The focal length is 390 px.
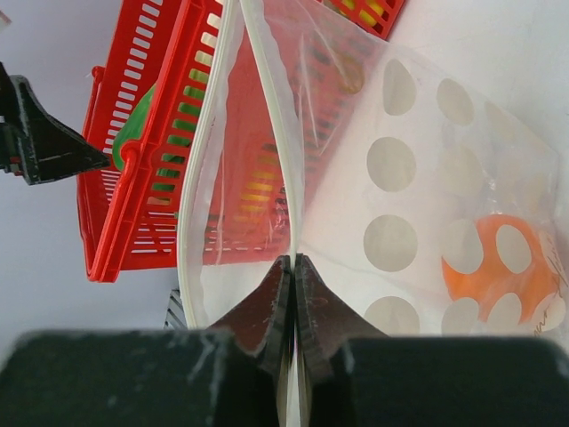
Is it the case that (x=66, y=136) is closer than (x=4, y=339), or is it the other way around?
(x=66, y=136)

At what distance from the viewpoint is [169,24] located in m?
0.575

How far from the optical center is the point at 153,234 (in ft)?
1.337

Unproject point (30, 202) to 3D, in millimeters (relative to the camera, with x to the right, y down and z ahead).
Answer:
(-446, -20, 677)

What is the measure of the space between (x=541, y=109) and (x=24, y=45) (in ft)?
2.379

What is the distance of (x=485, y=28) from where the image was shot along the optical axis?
13.72 inches

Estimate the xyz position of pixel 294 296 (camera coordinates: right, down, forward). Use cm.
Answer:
(0.2, 2.3, 10.7)

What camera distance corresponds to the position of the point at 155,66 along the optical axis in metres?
0.594

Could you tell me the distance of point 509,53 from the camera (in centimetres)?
32.8

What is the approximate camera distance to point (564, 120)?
0.287 m

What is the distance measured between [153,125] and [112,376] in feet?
1.108

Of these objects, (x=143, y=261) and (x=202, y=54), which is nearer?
(x=202, y=54)

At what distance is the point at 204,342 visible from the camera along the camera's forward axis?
3.4 cm

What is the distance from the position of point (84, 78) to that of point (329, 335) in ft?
2.442

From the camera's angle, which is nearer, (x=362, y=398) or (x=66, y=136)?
(x=362, y=398)

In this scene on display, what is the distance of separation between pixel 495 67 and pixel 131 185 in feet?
1.132

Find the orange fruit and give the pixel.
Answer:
(497, 268)

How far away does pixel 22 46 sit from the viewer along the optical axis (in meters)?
0.620
